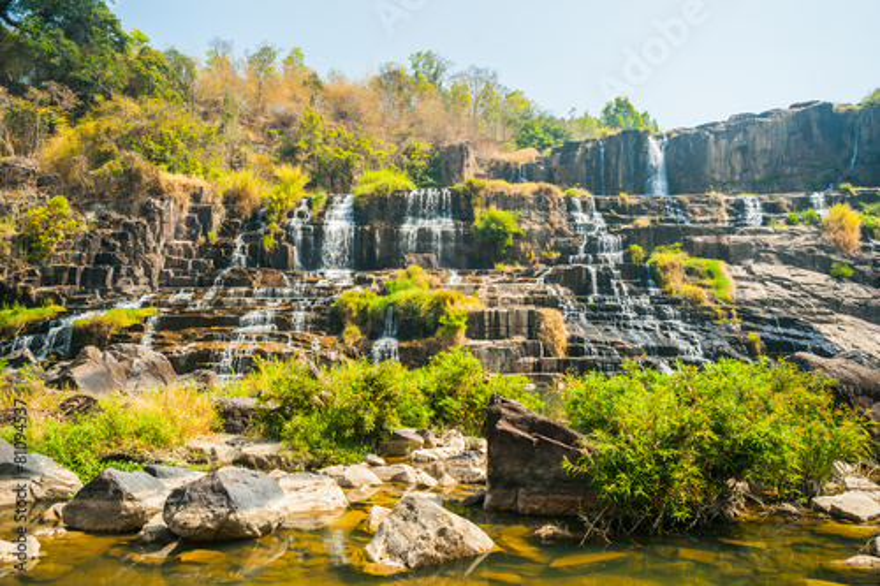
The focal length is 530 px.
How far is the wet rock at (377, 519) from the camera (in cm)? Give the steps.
Edges: (386, 507), (369, 532)
Physical size ≈ 25.2 cm
Size in the image = √((386 − 369)² + (532 − 507)²) = 30 px
Depth = focal length × physical size ÷ size in the image = 530 × 25.2 ÷ 30 = 445.2 cm
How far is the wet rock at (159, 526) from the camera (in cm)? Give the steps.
Edges: (137, 536), (177, 536)
Physical size ≈ 30.2 cm
Size in the image = 177 − 137 = 40 px
Depth = focal length × physical size ÷ size in the image = 530 × 30.2 ÷ 40 = 400.1 cm
